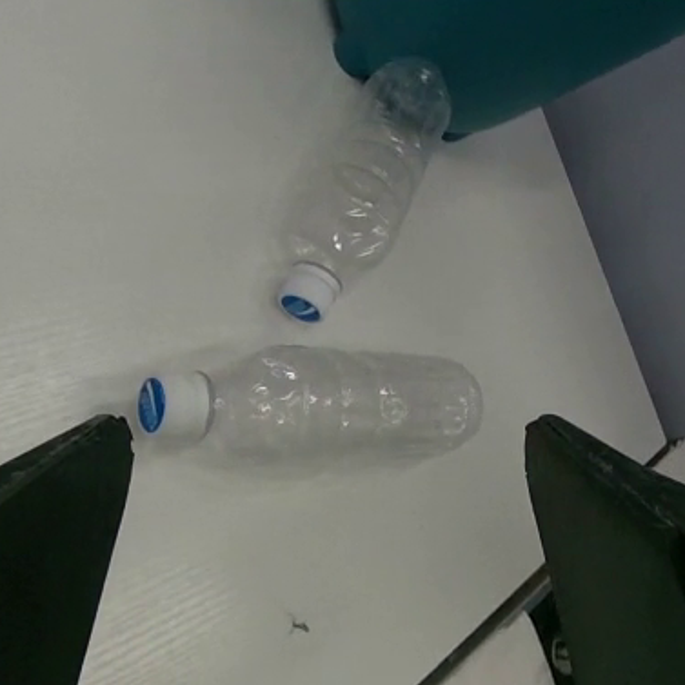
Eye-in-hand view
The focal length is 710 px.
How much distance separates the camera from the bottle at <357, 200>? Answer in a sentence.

The estimated depth of the bottle at <357, 200> from the camera is 42.4 cm.

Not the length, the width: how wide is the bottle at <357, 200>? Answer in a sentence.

The bottle at <357, 200> is roughly 6.3 cm across.

